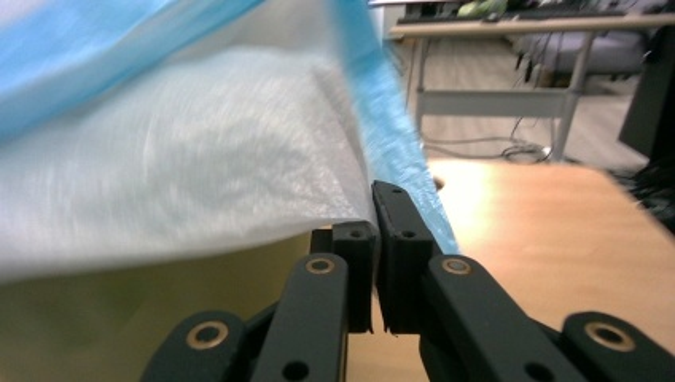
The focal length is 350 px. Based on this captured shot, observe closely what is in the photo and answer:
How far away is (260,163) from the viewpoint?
11.0 cm

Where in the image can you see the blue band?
[390, 136]

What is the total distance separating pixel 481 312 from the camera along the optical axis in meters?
0.06

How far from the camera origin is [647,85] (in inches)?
59.35

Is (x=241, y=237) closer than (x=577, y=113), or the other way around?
(x=241, y=237)

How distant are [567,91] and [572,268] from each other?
5.621 feet

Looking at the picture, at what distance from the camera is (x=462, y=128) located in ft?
7.79

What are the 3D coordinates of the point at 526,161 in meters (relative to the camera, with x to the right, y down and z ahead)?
(1.029, -0.156, 1.873)

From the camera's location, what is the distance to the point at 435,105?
1.84m

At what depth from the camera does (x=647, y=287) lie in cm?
30.3

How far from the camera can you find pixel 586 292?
0.30 metres

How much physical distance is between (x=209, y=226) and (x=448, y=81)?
12.137ft

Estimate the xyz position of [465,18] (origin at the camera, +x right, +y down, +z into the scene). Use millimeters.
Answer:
(565, -754, 1508)

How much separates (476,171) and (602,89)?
3387 mm

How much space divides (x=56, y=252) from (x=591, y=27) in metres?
1.60

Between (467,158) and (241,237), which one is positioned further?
(467,158)

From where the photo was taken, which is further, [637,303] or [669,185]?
[669,185]

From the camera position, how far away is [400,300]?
0.263 feet
